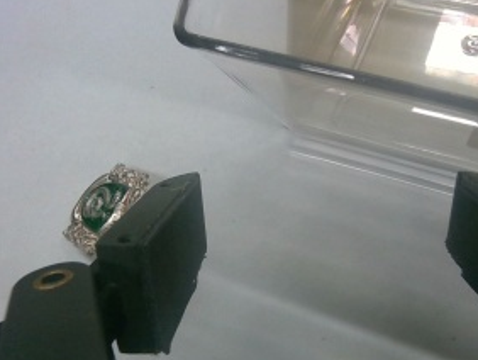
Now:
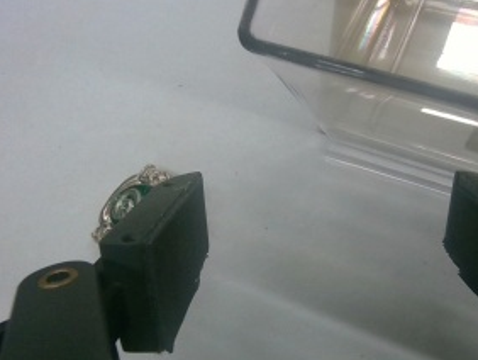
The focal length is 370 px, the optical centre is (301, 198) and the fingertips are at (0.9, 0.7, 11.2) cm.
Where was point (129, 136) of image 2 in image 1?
[101, 137]
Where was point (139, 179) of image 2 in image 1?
[110, 177]
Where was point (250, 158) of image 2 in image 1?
[218, 155]
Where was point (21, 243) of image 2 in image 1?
out of view
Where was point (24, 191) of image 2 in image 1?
out of view
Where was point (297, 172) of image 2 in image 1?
[264, 167]
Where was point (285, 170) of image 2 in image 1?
[252, 165]
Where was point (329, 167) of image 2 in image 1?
[296, 161]
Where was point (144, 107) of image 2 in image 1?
[116, 109]
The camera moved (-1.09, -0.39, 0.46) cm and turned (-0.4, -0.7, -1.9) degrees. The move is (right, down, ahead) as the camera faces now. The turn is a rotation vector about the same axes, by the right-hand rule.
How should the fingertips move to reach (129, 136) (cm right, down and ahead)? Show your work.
Match in image 1: (101, 137)
Lens distortion: small
With the camera's turn undone = (101, 137) rotated by (0.4, 0.7, 1.9) degrees = (109, 128)
Disparity in x = 109 - 129 = -20 px
Pixels from centre = 109 - 301 = -192 px
Depth = (focal length * move right - pixels from centre * move ahead) / disparity = (370 * (-1.09) - (-192) * 0.46) / (-20) = (-403.3 - (-88.32)) / (-20) = -314.98 / (-20) = 15.7 cm
Right of the camera = (x - centre x) * depth / focal length = (129 - 301) * 15.7 / 370 = -7.3 cm
Down from the camera = (y - centre y) * depth / focal length = (136 - 198) * 15.7 / 370 = -2.6 cm
Offset = (right, down, depth) - fingertips = (-7.3, -2.6, 15.7) - (0.9, 0.7, 11.2) = (-8.2, -3.3, 4.5) cm
Between the fingers? no
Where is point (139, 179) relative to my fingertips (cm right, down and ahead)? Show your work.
Match in image 1: (110, 177)
Lens distortion: small
With the camera's turn undone = (110, 177) rotated by (0.4, 0.7, 1.9) degrees = (116, 168)
Disparity in x = 116 - 139 = -23 px
Pixels from centre = 116 - 301 = -185 px
Depth = (focal length * move right - pixels from centre * move ahead) / disparity = (370 * (-1.09) - (-185) * 0.46) / (-23) = (-403.3 - (-85.1)) / (-23) = -318.2 / (-23) = 13.8 cm
Right of the camera = (x - centre x) * depth / focal length = (139 - 301) * 13.8 / 370 = -6.0 cm
Down from the camera = (y - centre y) * depth / focal length = (179 - 198) * 13.8 / 370 = -0.7 cm
Offset = (right, down, depth) - fingertips = (-6.0, -0.7, 13.8) - (0.9, 0.7, 11.2) = (-6.9, -1.4, 2.6) cm
Between the fingers? no
